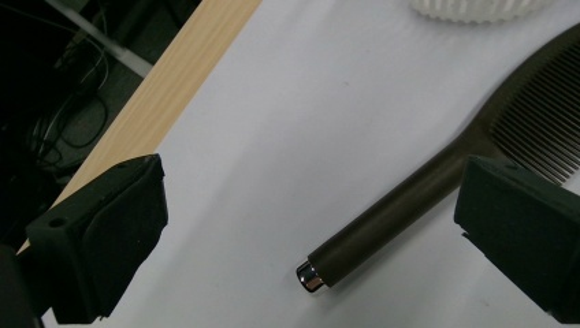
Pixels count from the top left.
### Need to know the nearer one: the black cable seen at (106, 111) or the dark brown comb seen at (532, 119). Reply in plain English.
The dark brown comb is nearer the lens.

